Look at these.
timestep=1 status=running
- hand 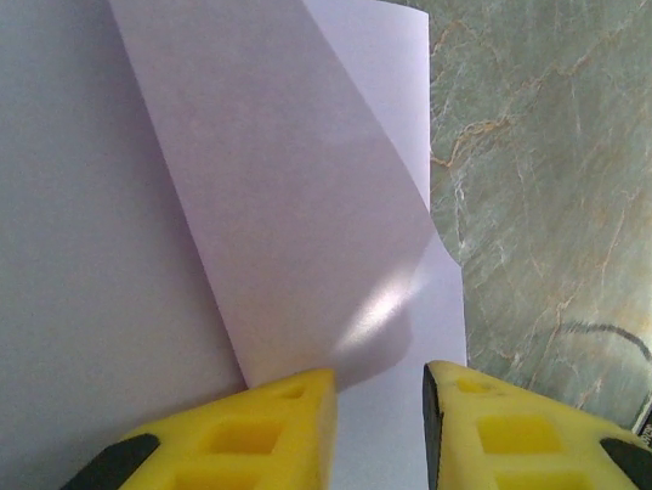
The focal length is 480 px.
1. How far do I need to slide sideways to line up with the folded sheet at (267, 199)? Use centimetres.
left by 1.8
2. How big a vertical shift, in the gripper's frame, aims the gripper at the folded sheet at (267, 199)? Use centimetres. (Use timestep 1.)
up by 4.0
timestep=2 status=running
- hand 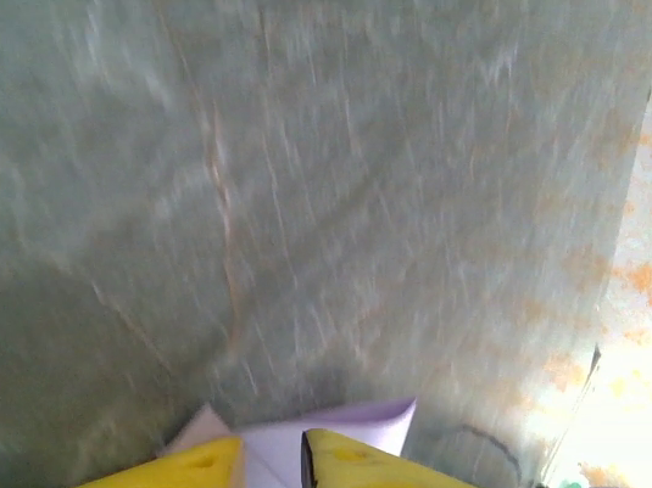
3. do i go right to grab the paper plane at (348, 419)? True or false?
True.
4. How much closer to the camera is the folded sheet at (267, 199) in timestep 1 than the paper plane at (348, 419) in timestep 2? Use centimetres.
4.7
